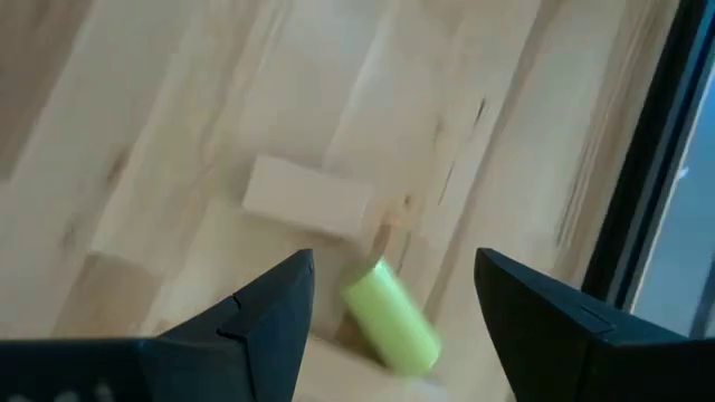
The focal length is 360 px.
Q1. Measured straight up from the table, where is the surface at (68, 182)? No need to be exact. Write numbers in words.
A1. zero centimetres

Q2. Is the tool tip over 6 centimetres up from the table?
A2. yes

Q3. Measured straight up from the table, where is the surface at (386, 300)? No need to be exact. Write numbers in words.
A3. three centimetres

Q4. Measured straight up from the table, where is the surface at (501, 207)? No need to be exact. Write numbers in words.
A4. zero centimetres

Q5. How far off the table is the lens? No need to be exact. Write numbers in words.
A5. twenty centimetres

